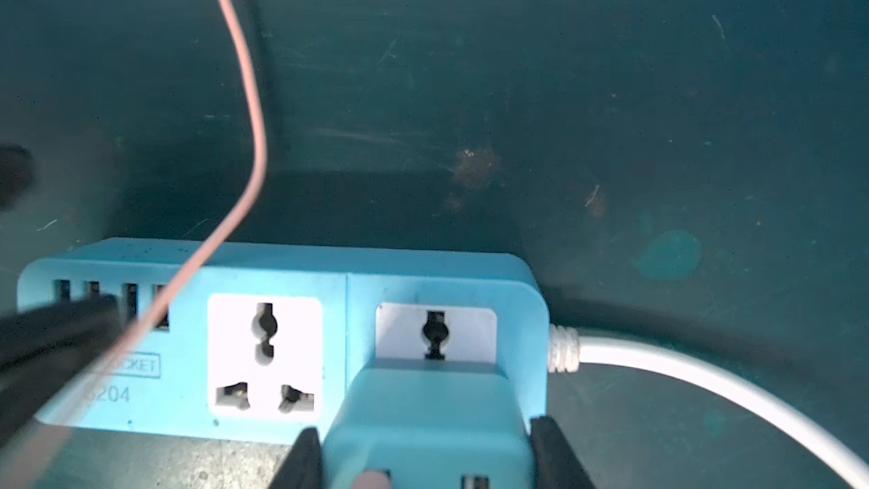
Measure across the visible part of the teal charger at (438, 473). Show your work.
Real size ≈ 3.7 cm
Edge pixels: (325, 475), (533, 472)
Apparent size = √((533 - 325)² + (475 - 472)²) = 208 px
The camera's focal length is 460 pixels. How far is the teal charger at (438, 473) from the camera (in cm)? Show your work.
Distance = focal length × real size / apparent size = 460 × 3.7 / 208 = 8.2 cm
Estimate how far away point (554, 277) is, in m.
0.157
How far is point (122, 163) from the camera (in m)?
0.170
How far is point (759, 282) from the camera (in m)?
0.152
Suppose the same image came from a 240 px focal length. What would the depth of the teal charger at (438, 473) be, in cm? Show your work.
Distance = focal length × real size / apparent size = 240 × 3.7 / 208 = 4.3 cm
